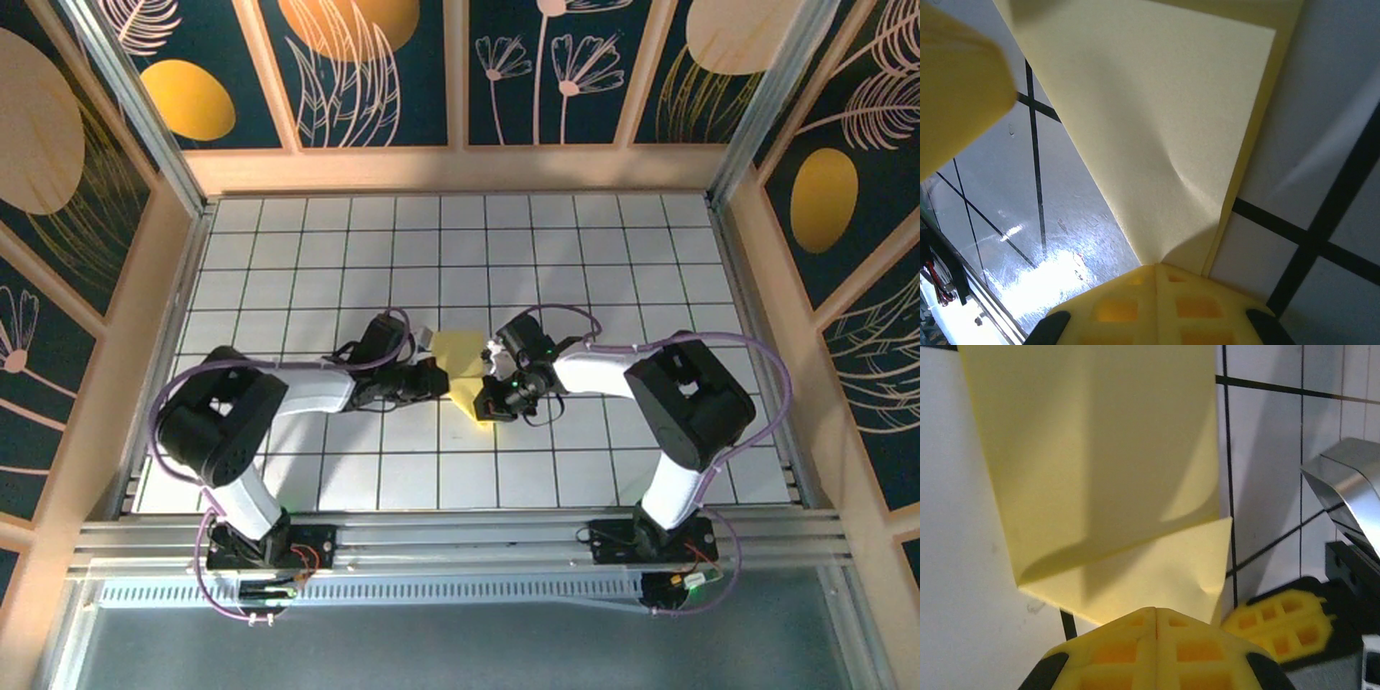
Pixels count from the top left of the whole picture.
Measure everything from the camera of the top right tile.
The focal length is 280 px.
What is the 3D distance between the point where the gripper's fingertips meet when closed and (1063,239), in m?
0.055

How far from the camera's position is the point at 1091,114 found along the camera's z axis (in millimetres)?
84

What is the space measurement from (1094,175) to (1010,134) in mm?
55

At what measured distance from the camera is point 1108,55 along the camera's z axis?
70mm

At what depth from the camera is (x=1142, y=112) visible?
0.071 m

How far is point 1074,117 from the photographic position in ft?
0.295

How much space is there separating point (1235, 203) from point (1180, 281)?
0.028 meters

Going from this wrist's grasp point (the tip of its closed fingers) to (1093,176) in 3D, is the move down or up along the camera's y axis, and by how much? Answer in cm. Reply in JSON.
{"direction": "up", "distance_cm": 3.4}

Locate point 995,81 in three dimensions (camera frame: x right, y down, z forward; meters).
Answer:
(-0.038, -0.023, 0.070)

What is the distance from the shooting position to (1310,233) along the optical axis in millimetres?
58

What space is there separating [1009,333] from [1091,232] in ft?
0.742

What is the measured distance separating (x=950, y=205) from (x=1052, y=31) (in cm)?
22.2

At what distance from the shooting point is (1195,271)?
3.22 inches

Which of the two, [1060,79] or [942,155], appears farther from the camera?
[1060,79]

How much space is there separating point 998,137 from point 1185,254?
0.349 ft

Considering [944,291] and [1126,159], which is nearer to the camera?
[1126,159]

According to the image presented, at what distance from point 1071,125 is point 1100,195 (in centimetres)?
2.6

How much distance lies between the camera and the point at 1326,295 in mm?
60

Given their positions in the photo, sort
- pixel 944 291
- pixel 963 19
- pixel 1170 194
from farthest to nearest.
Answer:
pixel 944 291, pixel 963 19, pixel 1170 194

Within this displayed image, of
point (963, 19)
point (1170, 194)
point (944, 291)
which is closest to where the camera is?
point (1170, 194)

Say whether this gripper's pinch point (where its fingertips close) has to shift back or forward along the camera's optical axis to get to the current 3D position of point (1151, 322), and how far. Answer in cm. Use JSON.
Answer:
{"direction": "back", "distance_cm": 3.4}

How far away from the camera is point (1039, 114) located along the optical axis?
0.105m

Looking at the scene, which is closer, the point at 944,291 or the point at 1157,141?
the point at 1157,141

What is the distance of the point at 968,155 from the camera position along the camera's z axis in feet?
0.550

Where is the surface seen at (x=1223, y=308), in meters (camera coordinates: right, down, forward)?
(0.017, 0.030, 0.064)

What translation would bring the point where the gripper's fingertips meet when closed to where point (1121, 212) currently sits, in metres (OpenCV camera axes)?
(-0.011, -0.022, 0.000)

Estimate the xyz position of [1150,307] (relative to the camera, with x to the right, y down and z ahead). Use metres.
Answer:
(0.000, 0.030, 0.065)
